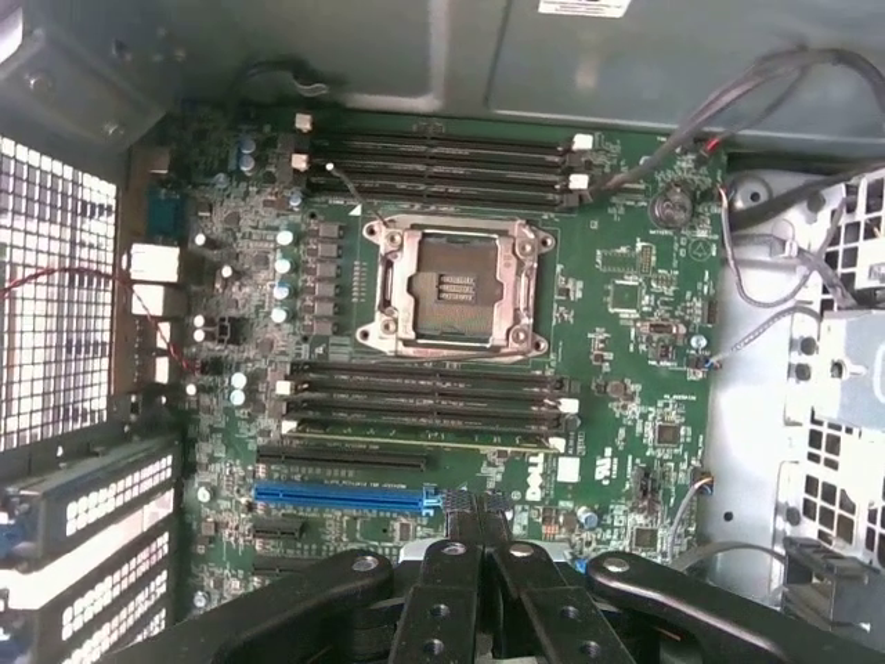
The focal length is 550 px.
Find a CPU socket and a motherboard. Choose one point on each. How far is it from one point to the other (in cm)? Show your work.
CPU socket: at (457, 277), depth ≈ 29.5 cm
Motherboard: at (425, 321), depth ≈ 29.5 cm
Gap in the image plane ≈ 2.9 cm
Depth gap = 29.5 - 29.5 = 0.0 cm
Distance = √(gap in the image plane² + depth gap²) = √(2.9² + 0.0²) = 2.9 cm
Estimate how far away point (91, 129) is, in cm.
21.8
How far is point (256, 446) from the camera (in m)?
0.299
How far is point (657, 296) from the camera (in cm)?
29.9
